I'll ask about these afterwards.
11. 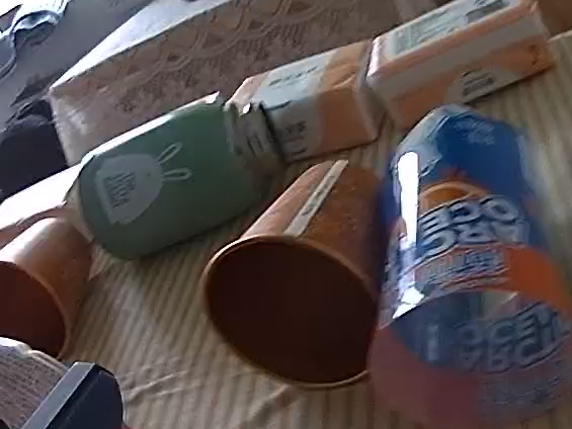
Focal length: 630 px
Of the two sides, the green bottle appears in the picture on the left.
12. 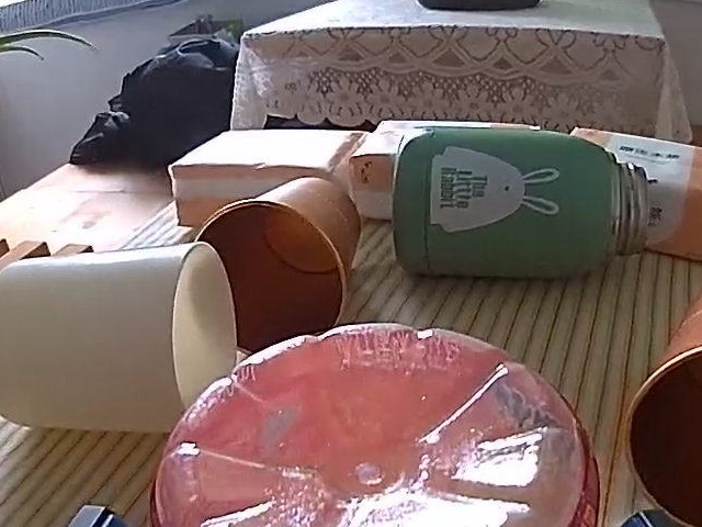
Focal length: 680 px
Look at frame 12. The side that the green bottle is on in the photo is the right.
